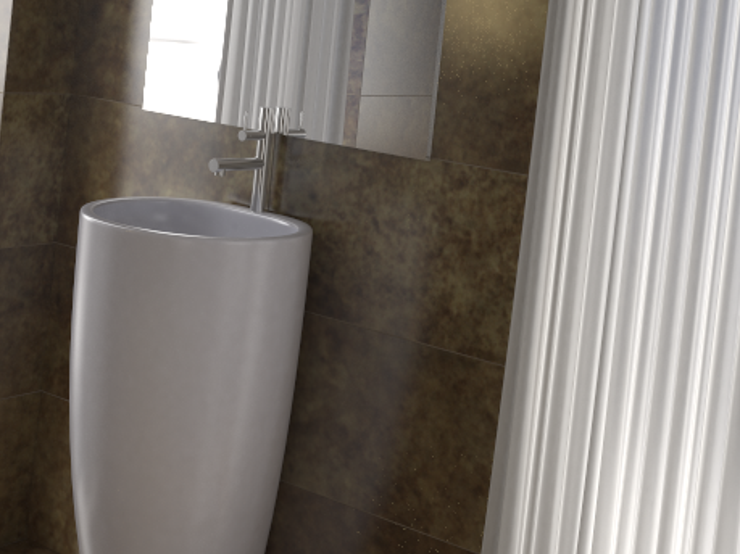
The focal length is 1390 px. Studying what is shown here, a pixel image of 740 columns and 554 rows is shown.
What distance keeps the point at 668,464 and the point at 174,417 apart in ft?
2.88

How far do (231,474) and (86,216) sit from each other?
553 mm

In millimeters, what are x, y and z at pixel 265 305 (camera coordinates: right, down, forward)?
(-196, 48, 2644)

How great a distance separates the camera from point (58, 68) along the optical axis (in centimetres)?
322

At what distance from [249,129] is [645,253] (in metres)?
0.93

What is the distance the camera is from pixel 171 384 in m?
2.61

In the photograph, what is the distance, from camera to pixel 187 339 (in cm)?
259

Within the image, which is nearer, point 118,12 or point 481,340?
point 481,340

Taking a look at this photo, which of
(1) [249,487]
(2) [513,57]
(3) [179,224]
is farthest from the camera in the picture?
(3) [179,224]

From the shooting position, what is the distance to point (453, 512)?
2.76m

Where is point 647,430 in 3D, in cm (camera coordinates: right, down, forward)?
(47, 25, 246)

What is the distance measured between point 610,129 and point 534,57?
0.73 ft

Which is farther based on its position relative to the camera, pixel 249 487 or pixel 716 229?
pixel 249 487

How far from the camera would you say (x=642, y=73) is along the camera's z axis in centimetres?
242

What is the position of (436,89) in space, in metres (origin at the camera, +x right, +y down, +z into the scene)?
(0.13, -0.36, 2.68)

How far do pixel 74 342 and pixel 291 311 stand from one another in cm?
42

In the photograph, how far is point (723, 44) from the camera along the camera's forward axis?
231 centimetres

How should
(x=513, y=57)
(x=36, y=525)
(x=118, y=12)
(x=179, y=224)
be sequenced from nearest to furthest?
(x=513, y=57)
(x=179, y=224)
(x=118, y=12)
(x=36, y=525)

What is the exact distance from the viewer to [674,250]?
239 cm

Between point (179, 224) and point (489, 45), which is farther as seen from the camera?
point (179, 224)

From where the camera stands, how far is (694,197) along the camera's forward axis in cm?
240

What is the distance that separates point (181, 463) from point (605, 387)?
0.78 m

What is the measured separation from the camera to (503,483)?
8.65 feet
